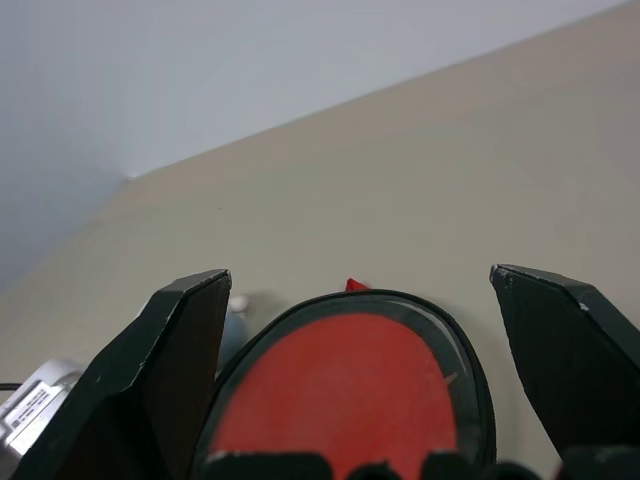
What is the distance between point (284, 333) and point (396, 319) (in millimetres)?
71

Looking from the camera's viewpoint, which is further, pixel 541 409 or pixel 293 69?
pixel 293 69

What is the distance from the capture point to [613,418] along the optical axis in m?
0.063

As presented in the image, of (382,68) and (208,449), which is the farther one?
(382,68)

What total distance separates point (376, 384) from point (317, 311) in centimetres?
6.8

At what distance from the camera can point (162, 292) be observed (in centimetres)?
7.7

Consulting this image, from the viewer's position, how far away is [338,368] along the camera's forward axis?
210 mm

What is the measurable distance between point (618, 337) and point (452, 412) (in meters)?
0.133

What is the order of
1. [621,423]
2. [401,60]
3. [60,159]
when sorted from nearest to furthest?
[621,423]
[401,60]
[60,159]

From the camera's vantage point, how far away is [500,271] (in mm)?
99

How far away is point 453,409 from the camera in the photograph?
0.180m

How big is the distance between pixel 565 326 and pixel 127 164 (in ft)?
3.096

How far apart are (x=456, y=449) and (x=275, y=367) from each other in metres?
0.116

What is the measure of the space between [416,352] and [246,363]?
109mm

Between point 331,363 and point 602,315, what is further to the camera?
point 331,363

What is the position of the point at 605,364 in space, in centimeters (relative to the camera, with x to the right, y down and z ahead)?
(4.8, 2.0, 6.4)

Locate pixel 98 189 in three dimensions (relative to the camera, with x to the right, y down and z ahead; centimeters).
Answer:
(-51.8, -12.1, 93.6)

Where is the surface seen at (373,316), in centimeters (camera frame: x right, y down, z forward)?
(3.5, 4.6, 23.5)

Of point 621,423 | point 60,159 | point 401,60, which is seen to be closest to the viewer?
point 621,423

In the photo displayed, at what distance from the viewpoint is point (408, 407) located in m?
0.179

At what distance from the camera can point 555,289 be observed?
76mm

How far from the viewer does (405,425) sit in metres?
0.171

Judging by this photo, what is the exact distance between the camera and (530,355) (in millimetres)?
85
